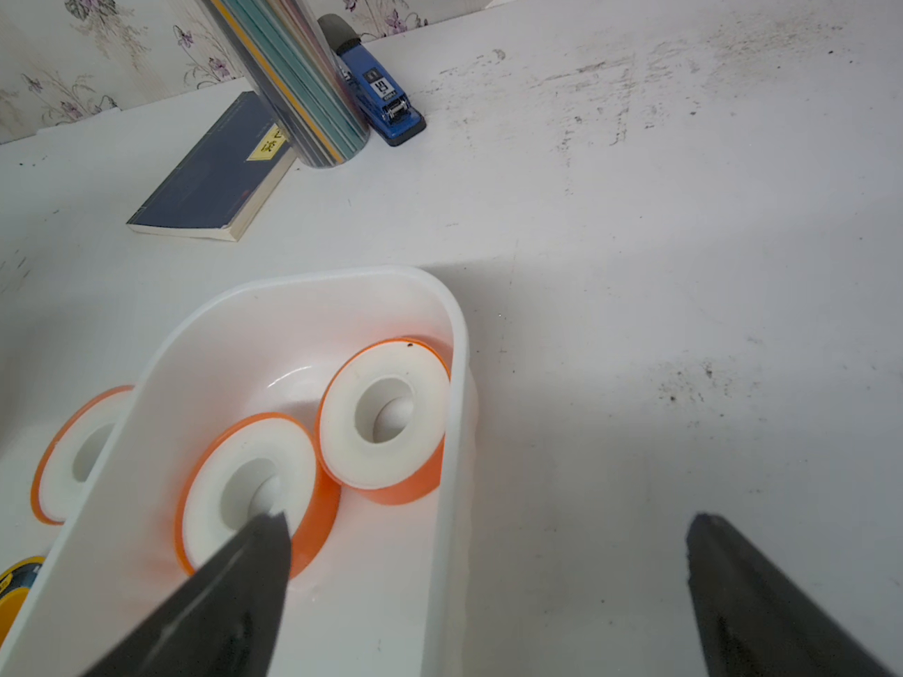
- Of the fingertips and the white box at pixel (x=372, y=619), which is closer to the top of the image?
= the fingertips
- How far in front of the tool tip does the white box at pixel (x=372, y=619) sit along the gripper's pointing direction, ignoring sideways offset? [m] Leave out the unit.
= 0.053
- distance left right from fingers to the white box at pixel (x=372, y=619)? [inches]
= left 1.8
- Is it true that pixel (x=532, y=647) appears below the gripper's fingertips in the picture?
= yes
